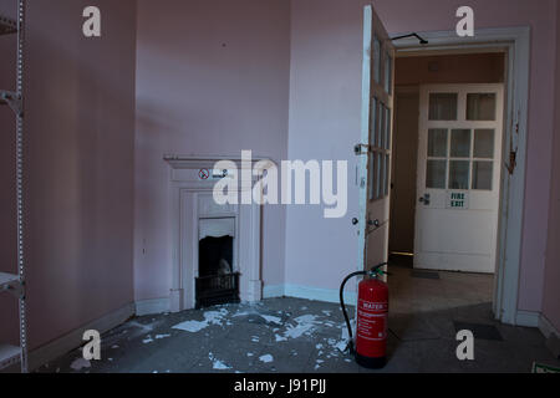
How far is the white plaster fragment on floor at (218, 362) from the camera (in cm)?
257.6
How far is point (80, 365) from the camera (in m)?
2.521
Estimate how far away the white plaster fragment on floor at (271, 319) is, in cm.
338.0
